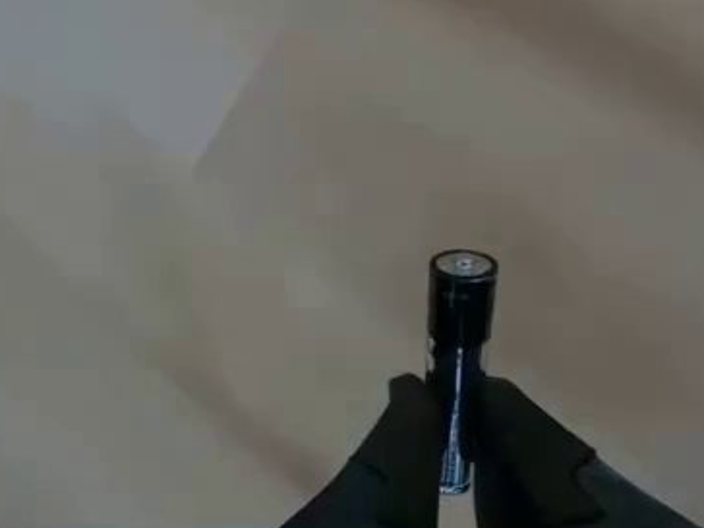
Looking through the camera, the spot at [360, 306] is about 162 millimeters away.
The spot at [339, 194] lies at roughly 162 millimeters from the camera.
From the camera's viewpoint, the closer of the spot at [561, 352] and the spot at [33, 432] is the spot at [561, 352].
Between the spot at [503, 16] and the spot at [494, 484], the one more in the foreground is the spot at [494, 484].
